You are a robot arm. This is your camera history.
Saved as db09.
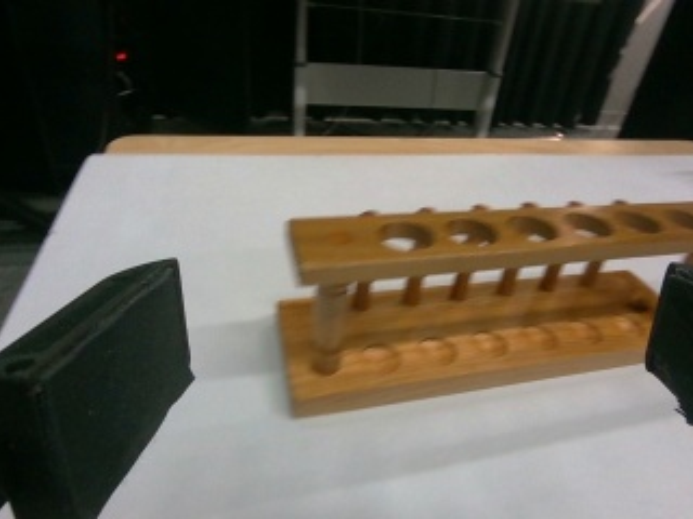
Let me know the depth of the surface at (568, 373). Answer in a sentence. From the look of it, the surface at (568, 373) is 248 millimetres from the camera.
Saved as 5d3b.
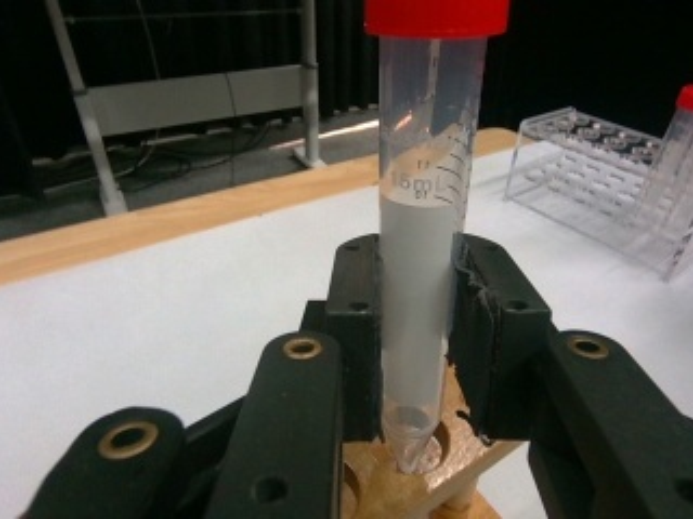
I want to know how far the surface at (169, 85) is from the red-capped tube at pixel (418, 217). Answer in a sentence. The segment joining the surface at (169, 85) and the red-capped tube at pixel (418, 217) has a length of 1680 millimetres.
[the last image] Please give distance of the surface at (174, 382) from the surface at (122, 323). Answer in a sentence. A straight line from the surface at (174, 382) to the surface at (122, 323) would be 62 millimetres long.
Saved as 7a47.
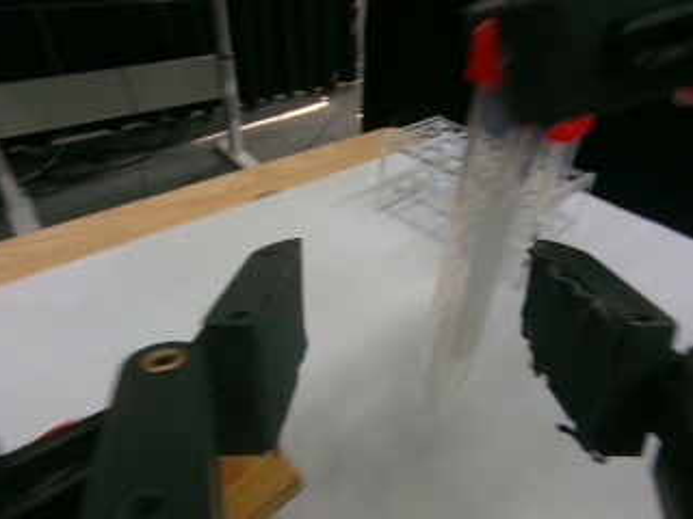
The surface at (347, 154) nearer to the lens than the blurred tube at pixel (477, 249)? nope
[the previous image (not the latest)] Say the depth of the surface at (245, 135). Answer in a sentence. From the lens, the surface at (245, 135) is about 2184 millimetres away.
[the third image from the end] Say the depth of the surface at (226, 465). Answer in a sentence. The camera is separated from the surface at (226, 465) by 196 millimetres.
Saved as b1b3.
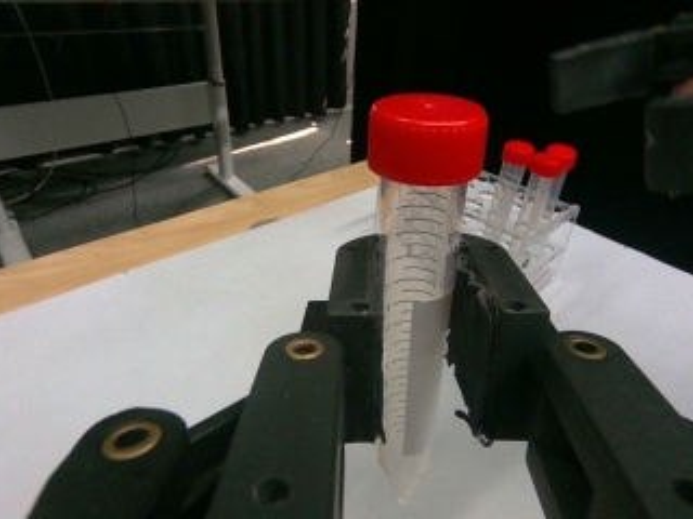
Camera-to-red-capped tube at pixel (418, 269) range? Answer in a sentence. The camera's distance to the red-capped tube at pixel (418, 269) comes out to 84 millimetres.
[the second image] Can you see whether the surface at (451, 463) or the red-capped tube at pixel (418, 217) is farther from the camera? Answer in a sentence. Between the surface at (451, 463) and the red-capped tube at pixel (418, 217), the greater distance from the camera belongs to the surface at (451, 463).
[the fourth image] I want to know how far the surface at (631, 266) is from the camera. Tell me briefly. The depth of the surface at (631, 266) is 437 millimetres.
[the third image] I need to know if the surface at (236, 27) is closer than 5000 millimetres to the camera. yep
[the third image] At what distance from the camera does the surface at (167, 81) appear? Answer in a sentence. In camera coordinates, the surface at (167, 81) has a depth of 1629 millimetres.
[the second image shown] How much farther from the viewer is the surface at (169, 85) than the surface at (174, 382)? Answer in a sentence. How much farther the surface at (169, 85) is than the surface at (174, 382) from the camera: 1294 millimetres.
